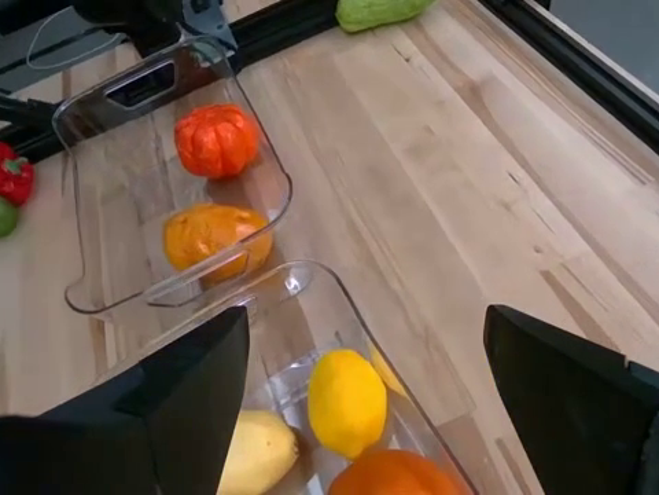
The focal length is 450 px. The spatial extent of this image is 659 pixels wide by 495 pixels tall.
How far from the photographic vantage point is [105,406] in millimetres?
61

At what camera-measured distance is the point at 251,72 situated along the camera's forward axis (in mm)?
556

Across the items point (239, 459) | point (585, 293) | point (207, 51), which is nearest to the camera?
point (239, 459)

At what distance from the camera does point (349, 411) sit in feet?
0.893

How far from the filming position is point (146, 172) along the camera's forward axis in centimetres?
50.4

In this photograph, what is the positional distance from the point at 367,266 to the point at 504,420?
154mm

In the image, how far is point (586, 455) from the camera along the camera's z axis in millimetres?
70

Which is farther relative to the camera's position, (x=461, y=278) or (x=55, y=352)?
(x=55, y=352)

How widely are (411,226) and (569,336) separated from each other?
302 mm

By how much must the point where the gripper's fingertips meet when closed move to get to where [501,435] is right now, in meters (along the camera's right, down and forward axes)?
(0.101, 0.103, 0.178)

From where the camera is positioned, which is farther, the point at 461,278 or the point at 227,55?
the point at 227,55

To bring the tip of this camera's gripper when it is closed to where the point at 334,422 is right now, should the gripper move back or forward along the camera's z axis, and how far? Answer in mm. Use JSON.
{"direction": "forward", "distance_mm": 164}

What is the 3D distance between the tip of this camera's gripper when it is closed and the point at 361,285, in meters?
0.260

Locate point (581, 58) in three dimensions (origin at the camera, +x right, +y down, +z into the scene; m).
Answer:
(0.239, -0.179, 0.419)

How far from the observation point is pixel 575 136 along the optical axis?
1.285 feet

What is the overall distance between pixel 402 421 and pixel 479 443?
5.1cm

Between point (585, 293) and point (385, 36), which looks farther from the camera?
point (385, 36)

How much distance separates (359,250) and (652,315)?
21.8 cm

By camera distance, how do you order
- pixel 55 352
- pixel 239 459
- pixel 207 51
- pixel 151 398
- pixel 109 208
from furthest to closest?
pixel 207 51, pixel 109 208, pixel 55 352, pixel 239 459, pixel 151 398

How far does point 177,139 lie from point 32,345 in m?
0.237

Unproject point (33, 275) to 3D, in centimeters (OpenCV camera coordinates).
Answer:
(-30.9, 2.9, 46.3)

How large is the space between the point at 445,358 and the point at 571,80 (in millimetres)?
301

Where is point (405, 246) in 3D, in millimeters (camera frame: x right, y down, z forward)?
(64, -1, 376)

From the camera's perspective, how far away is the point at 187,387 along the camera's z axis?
0.231 ft

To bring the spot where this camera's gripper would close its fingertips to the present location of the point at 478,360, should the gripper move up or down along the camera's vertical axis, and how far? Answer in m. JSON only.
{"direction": "down", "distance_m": 0.061}

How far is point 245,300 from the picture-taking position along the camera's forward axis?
1.268 ft

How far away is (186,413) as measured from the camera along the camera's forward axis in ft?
0.231
